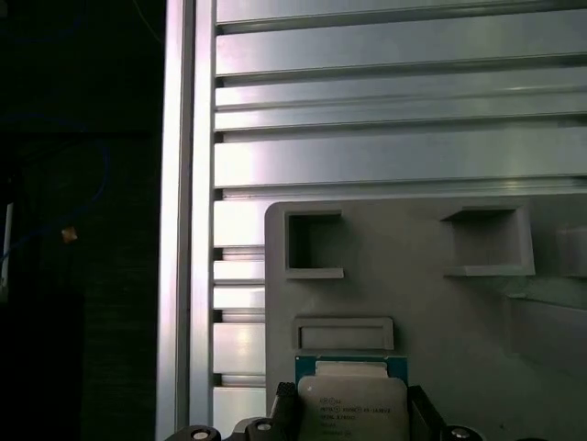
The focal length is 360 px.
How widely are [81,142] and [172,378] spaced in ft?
3.835

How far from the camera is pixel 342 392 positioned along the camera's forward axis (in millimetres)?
124

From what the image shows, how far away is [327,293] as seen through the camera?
22.1 centimetres

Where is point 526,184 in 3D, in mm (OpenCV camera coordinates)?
(145, -25, 224)

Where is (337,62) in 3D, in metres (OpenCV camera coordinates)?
(0.029, -0.110, 0.243)

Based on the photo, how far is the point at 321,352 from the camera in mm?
211

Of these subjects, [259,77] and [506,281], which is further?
[259,77]

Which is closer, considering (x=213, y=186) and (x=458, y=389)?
(x=458, y=389)

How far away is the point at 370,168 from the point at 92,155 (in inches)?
45.81

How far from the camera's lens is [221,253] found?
23.9 cm

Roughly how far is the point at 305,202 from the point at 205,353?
115 mm

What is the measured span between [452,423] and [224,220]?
18.2 cm

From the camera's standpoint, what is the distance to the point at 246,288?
0.764ft

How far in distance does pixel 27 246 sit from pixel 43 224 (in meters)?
0.084

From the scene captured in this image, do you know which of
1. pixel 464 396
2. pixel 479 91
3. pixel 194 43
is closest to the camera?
pixel 464 396

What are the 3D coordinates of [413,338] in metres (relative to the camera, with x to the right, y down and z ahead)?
(0.070, 0.067, 0.213)

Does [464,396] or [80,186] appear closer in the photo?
[464,396]

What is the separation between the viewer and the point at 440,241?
0.218m

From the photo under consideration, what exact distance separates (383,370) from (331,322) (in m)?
0.078

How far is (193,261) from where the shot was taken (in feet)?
0.779

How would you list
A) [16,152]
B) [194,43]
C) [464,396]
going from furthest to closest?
[16,152] > [194,43] > [464,396]

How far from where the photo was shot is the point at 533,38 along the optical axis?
0.762 ft

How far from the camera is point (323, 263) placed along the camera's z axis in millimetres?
222
